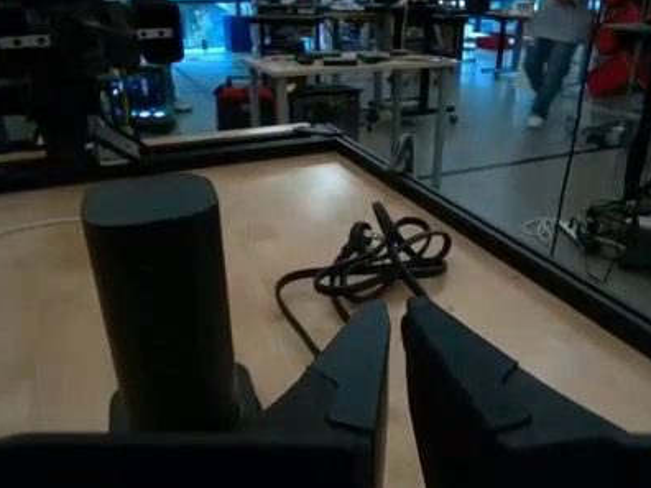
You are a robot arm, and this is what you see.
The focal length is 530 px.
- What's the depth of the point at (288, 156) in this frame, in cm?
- approx. 78.8cm
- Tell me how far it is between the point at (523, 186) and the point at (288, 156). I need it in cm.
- approx. 286.8cm
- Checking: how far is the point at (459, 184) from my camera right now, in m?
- approx. 3.348m
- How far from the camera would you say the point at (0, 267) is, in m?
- approx. 0.488m
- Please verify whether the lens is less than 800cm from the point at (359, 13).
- yes
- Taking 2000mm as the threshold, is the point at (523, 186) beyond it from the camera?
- yes
